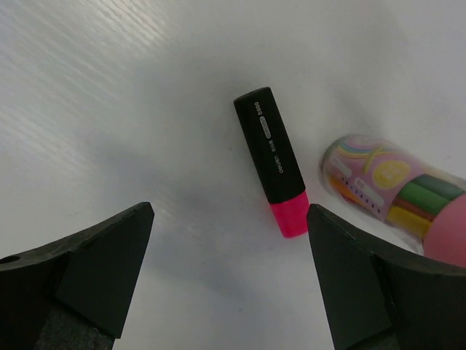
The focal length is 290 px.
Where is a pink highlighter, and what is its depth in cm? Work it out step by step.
Pixel: (266, 135)
Edge pixels: (257, 169), (294, 156)
Apparent size = sqrt((294 - 257)^2 + (169 - 156)^2) = 39 px
True size ≈ 2.5 cm
Depth = focal length * true size / apparent size = 290 * 2.5 / 39 = 18.6 cm
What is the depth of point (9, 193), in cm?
16.5
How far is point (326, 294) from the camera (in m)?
0.12
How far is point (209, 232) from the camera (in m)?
0.20
